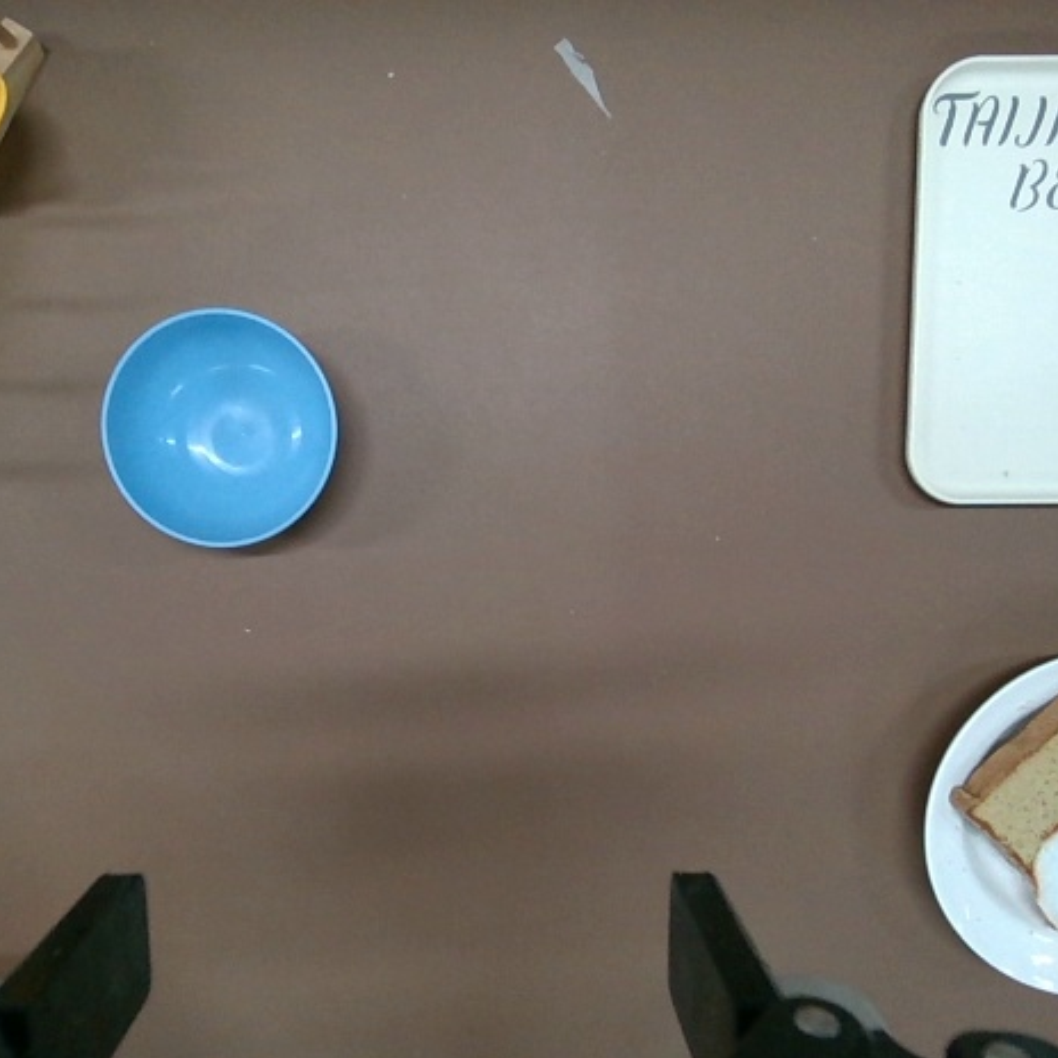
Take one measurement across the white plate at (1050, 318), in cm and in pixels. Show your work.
Physical span: about 26.8 cm
Edges: (1048, 58), (1048, 502)
Span in pixels = 502 - 58 = 444 px
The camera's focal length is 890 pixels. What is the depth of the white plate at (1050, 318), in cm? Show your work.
Depth = focal length * physical span / span in pixels = 890 * 26.8 / 444 = 53.7 cm
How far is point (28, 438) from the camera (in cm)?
55.5
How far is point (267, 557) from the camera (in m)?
0.56
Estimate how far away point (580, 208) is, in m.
0.54
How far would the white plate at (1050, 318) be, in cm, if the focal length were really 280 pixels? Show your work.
Depth = focal length * physical span / span in pixels = 280 * 26.8 / 444 = 16.9 cm
